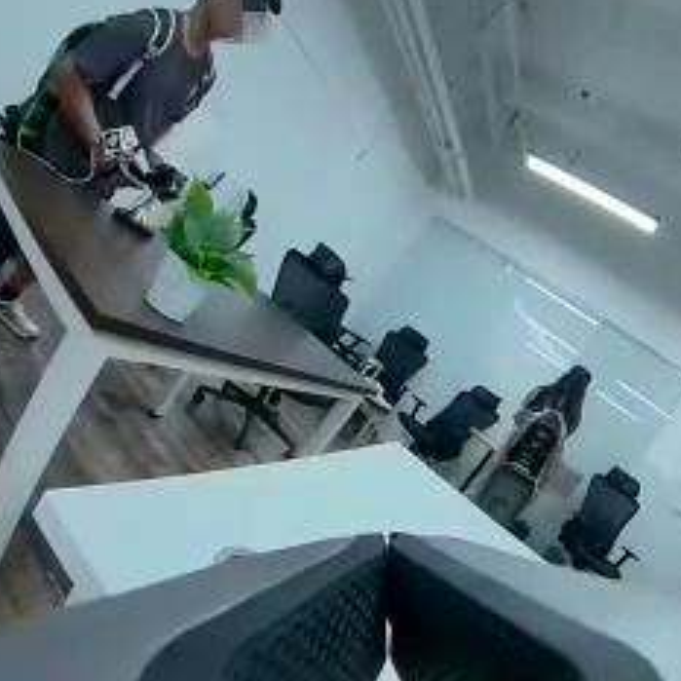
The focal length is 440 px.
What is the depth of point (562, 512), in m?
3.566
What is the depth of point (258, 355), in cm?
94.0
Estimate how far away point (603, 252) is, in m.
4.345
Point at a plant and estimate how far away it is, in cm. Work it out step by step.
Pixel: (208, 235)
Opposite edges: (178, 206), (255, 283)
Size in pixels = sqrt((255 - 178)^2 + (283 - 206)^2) = 109 px
Physical size ≈ 18.4 cm
Distance = focal length * physical size / size in pixels = 440 * 18.4 / 109 = 74.3 cm
